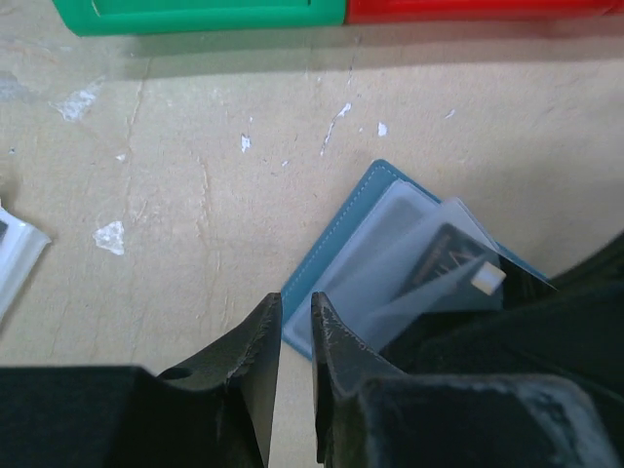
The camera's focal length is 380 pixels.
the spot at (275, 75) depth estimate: 194 millimetres
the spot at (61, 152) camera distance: 193 millimetres
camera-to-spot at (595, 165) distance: 202 millimetres
